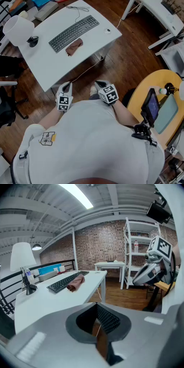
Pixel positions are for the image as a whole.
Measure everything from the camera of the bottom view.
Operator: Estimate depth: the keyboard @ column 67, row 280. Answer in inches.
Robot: Approx. 16.7 in.
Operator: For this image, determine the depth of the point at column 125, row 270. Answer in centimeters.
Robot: Approx. 165.6 cm.
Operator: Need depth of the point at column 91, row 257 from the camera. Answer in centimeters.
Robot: Approx. 226.9 cm.
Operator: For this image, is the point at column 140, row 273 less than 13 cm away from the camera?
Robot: No.
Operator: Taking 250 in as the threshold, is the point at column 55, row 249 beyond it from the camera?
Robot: No.
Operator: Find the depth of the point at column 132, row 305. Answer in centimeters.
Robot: Approx. 93.0 cm.
